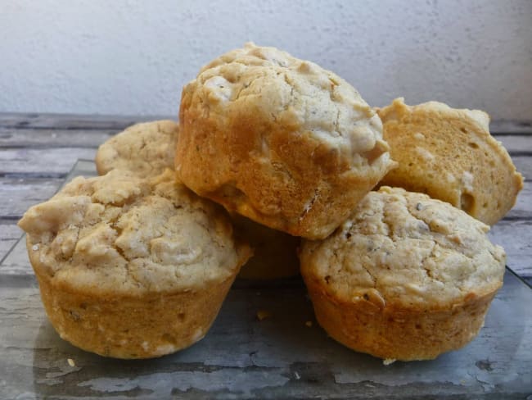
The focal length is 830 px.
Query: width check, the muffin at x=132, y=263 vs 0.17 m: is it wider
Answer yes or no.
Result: no
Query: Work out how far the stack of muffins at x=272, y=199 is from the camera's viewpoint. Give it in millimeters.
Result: Roughly 266 mm from the viewpoint.
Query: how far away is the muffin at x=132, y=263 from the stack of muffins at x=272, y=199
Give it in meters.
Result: Best guess: 0.051 m.
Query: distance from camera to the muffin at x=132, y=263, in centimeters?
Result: I'd say 27.1 cm.
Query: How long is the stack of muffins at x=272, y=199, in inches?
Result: 6.5 in.
